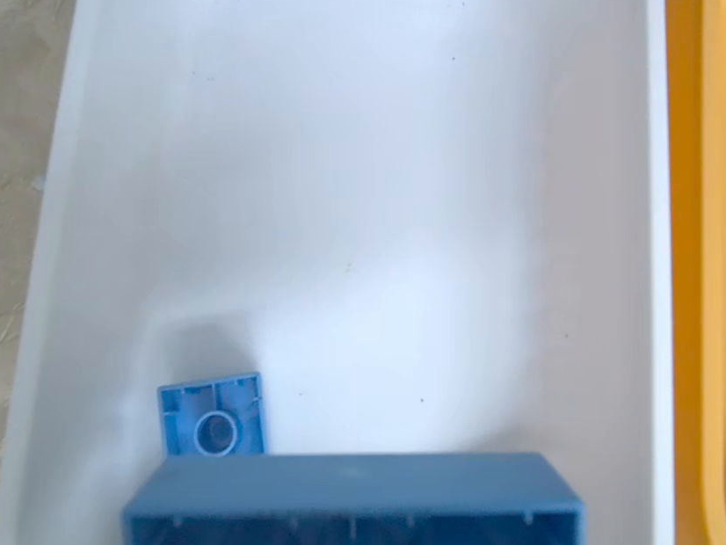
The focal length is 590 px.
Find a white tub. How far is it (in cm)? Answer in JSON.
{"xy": [359, 173], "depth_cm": 22.2}
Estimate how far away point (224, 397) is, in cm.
18.3
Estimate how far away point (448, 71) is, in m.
0.230
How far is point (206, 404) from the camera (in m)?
0.181
